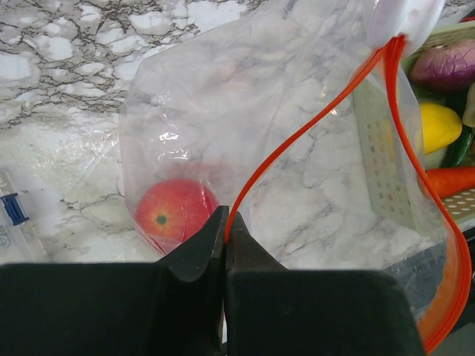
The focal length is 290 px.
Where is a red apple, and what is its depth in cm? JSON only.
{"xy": [175, 208], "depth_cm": 24.3}
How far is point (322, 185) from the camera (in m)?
0.364
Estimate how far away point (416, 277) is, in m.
0.422
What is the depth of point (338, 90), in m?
0.357
